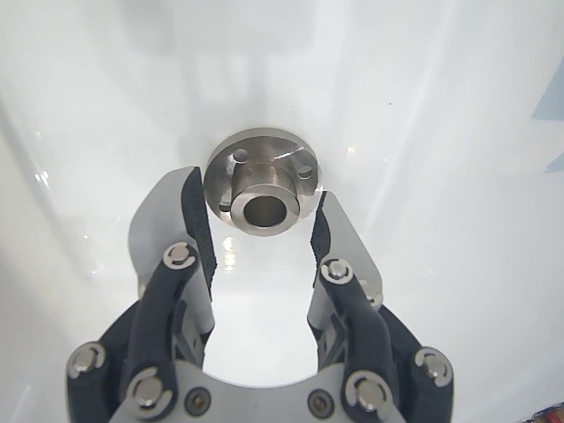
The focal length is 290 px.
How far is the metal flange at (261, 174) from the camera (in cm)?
12.9
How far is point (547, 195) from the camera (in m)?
0.159
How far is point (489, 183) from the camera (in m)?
0.150
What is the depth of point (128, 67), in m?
0.108
